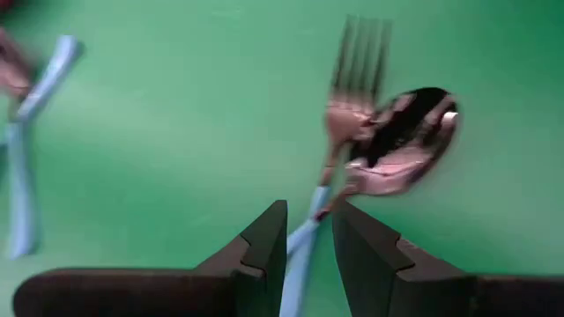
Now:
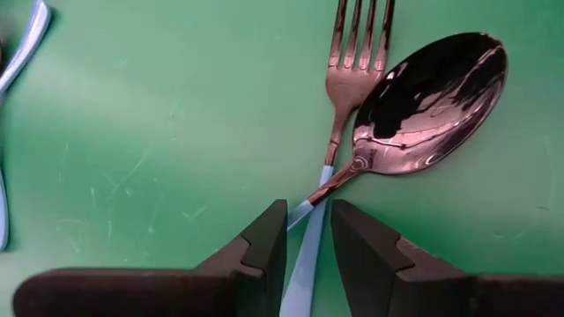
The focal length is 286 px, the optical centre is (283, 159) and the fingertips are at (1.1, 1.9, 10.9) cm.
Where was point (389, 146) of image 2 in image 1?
[374, 174]
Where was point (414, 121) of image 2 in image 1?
[392, 154]
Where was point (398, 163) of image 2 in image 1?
[382, 187]
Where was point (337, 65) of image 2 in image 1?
[334, 106]
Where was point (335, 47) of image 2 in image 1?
[332, 91]
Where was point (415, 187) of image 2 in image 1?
[396, 205]
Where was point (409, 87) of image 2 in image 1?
[390, 128]
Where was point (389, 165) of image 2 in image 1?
[375, 188]
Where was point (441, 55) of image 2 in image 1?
[411, 104]
